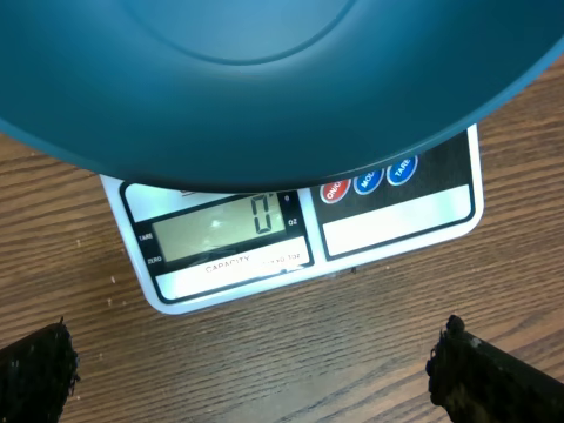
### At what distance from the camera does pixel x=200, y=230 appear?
6.1 inches.

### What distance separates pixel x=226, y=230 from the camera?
6.2 inches.

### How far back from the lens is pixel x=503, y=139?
7.2 inches.

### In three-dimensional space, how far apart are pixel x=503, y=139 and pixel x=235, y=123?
5.4 inches.

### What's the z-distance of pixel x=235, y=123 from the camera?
4.4 inches.

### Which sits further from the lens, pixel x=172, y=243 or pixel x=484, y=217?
Pixel x=484, y=217.

